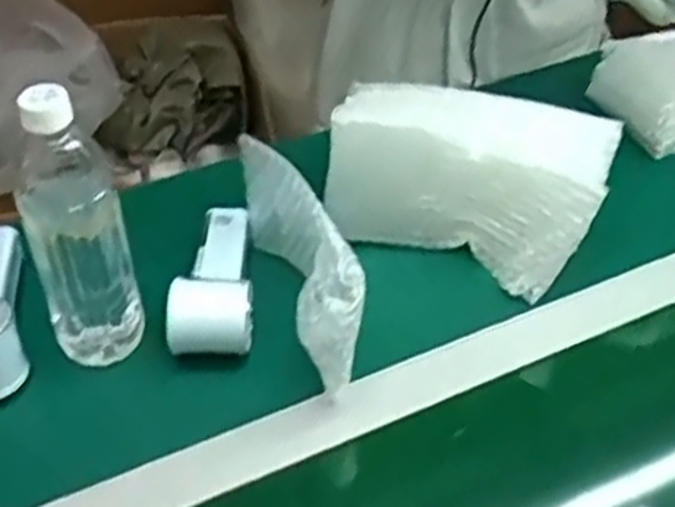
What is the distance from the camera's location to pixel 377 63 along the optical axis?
0.973 m

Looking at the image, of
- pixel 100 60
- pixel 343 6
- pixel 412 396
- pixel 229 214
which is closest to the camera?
pixel 412 396

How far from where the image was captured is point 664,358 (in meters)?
0.796

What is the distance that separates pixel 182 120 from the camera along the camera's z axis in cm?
161.6

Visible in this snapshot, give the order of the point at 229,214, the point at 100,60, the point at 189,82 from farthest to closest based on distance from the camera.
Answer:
1. the point at 189,82
2. the point at 100,60
3. the point at 229,214

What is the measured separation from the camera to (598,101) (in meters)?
0.927

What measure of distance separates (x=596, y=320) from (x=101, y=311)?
38.3cm

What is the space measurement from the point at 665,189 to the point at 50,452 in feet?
2.052

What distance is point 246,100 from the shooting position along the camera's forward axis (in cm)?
165.8

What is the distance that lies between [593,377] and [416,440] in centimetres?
17.0

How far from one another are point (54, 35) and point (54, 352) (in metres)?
0.873

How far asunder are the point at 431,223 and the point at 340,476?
0.722 feet

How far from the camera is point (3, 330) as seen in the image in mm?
617

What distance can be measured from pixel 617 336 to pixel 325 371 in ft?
0.847

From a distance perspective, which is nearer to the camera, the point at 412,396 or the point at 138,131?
the point at 412,396

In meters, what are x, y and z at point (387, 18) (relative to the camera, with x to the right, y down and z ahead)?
(0.053, -0.250, 0.928)

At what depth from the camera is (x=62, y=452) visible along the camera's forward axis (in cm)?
62.5

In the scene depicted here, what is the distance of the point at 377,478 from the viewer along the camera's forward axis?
72.1 centimetres

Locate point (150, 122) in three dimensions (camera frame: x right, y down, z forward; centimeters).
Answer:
(-33.2, -23.2, 153.2)

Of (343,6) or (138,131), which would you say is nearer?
(343,6)

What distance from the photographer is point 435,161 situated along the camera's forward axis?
66.3 centimetres

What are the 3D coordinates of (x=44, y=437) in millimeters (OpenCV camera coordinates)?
(-214, 135, 630)

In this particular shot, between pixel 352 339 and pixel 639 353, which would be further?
pixel 639 353
